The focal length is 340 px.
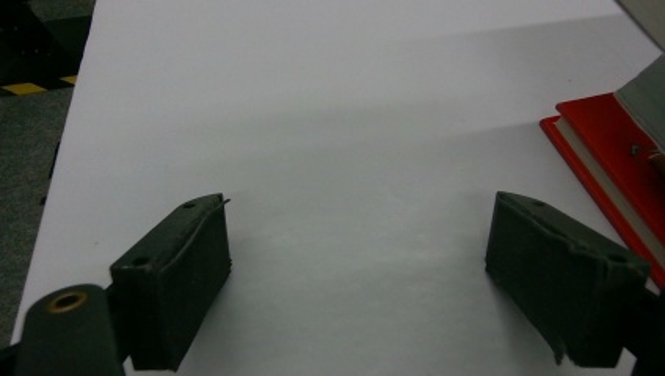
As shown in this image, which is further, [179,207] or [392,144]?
[392,144]

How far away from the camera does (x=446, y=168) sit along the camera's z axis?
0.119 meters

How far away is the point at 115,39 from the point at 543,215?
0.182m

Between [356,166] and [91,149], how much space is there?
97mm

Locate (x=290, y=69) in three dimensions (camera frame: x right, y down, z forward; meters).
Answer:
(-0.018, -0.050, 0.144)

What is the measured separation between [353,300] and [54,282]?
8.9 cm

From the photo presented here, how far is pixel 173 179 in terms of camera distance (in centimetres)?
11.8

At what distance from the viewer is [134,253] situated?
0.063 m

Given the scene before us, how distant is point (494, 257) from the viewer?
9.0 cm

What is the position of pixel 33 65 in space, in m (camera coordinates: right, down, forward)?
(-0.920, -0.380, 1.041)

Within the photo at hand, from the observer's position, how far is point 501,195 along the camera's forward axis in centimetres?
8.6

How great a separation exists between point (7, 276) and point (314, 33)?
0.946m

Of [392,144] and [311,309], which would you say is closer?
[311,309]

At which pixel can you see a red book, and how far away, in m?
(609, 168), 0.106 m

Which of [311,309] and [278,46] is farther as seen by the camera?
[278,46]

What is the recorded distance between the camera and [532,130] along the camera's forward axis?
12.7 centimetres

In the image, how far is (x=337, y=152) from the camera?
12.3cm

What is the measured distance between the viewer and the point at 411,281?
0.330ft
